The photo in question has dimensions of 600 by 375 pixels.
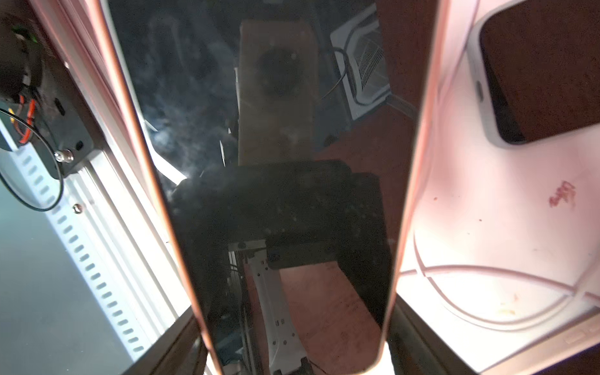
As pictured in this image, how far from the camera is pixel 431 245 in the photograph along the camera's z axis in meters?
0.16

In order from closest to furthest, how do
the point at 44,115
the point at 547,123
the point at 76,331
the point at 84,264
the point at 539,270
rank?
1. the point at 547,123
2. the point at 539,270
3. the point at 44,115
4. the point at 84,264
5. the point at 76,331

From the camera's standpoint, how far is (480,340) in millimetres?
163

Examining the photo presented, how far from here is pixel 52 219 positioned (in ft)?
0.75

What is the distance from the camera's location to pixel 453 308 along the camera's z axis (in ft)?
0.53

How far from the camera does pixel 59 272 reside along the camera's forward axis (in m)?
0.24

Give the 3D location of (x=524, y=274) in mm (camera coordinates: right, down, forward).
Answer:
(148, 54, 148)

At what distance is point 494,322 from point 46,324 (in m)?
0.47

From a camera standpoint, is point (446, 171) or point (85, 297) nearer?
point (446, 171)

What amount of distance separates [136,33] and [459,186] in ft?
0.57

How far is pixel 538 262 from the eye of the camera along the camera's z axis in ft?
0.48

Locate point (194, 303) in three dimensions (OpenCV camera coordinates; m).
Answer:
(-0.034, 0.035, 0.070)

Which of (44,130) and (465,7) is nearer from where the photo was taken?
(465,7)

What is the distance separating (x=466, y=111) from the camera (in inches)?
5.34

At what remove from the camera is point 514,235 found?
14.5 cm

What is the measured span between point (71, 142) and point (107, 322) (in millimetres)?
189
